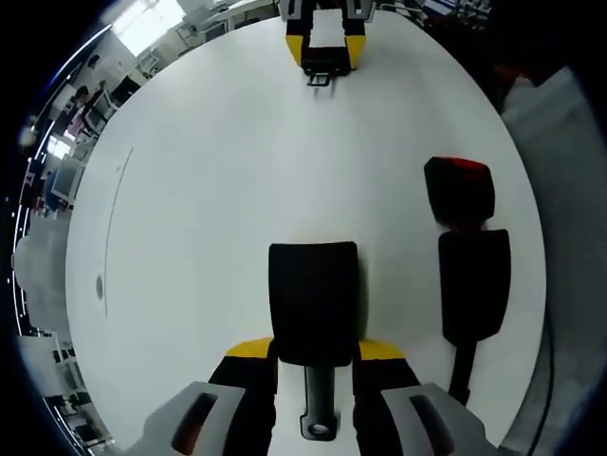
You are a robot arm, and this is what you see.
Nearer to camera: the surface at column 236, row 341, or the surface at column 216, row 198? Answer: The surface at column 236, row 341
Nearer to camera: the surface at column 435, row 161, or the surface at column 260, row 217? Answer: The surface at column 435, row 161
Nearer to camera: the surface at column 324, row 124, or the surface at column 275, row 275? Answer: The surface at column 275, row 275
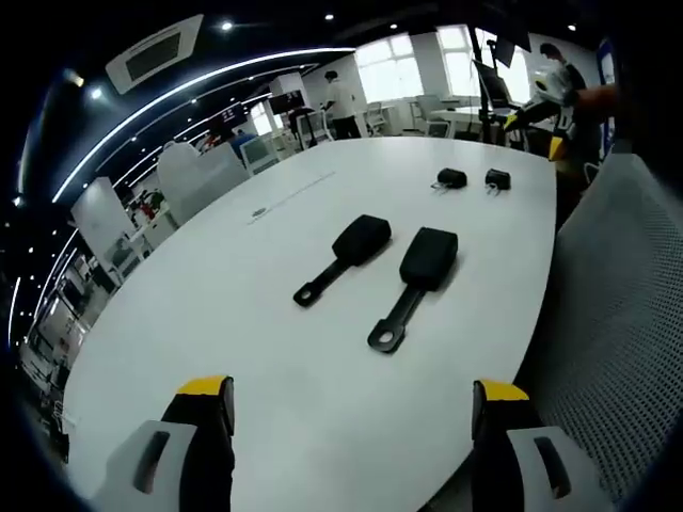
Nearer to camera: the surface at column 458, row 356, or the surface at column 318, row 91? Answer: The surface at column 458, row 356
Nearer to camera: the surface at column 429, row 440, or the surface at column 480, row 376? Answer: The surface at column 429, row 440
Nearer to camera: the surface at column 378, row 328, or the surface at column 386, row 99? Answer: The surface at column 378, row 328
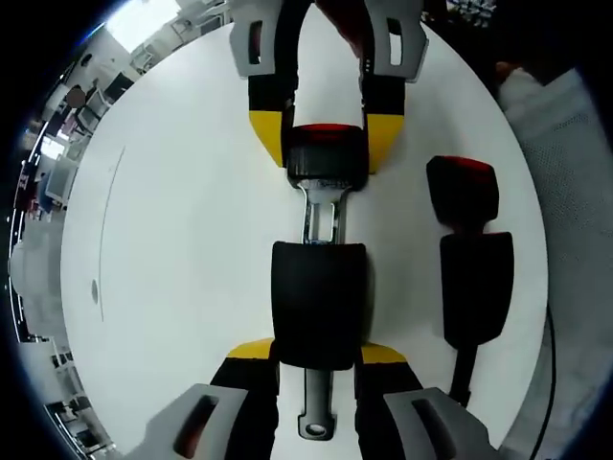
Nearer to camera: the surface at column 196, row 103, or the surface at column 283, row 279? Answer: The surface at column 283, row 279
Nearer to camera: the surface at column 232, row 170, or the surface at column 405, row 314? Answer: The surface at column 405, row 314
